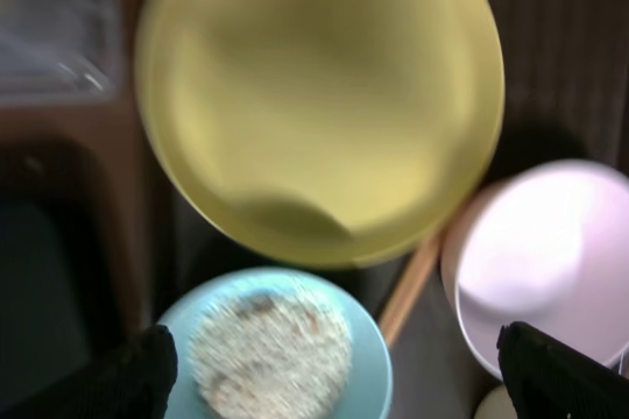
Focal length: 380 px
what in-plane offset gets the end effector aligned with the yellow plate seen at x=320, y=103 in the wrist cam view
Left by 0.7 centimeters, up by 3.3 centimeters.
Distance from the jaw tips to the yellow plate along the approach axis?
14.3 centimeters.
Fingertips to the blue bowl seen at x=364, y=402, what's the distance?
12.7 centimeters.
